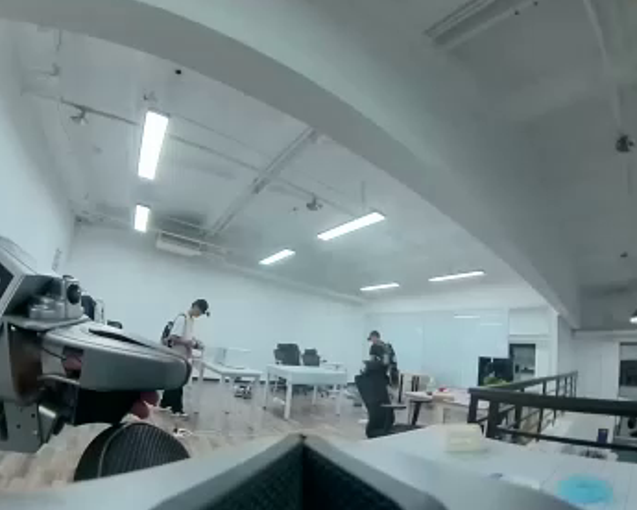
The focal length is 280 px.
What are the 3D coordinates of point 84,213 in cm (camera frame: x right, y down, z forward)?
(-417.1, -88.9, 412.2)

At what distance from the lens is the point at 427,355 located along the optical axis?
5500mm

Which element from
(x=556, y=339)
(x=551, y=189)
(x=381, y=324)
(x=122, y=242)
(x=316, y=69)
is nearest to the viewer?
(x=316, y=69)

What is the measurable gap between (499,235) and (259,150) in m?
2.577

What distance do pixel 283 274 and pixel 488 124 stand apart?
4491 millimetres

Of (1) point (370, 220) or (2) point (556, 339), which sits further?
(2) point (556, 339)

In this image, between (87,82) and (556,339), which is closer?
(87,82)

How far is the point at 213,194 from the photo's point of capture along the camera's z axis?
4.159 meters

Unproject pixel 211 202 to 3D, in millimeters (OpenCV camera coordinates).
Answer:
(-1727, -888, 4380)

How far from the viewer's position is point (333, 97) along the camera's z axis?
1114mm

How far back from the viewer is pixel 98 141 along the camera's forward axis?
274.2 centimetres

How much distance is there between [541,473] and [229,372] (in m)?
3.010

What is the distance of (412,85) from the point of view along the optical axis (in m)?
1.549

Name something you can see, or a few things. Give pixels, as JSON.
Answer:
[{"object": "desk", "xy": [545, 477]}]

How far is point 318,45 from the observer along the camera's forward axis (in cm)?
114.5

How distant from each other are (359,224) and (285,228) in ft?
6.924

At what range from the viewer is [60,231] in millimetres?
3538

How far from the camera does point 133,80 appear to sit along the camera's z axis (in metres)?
2.068
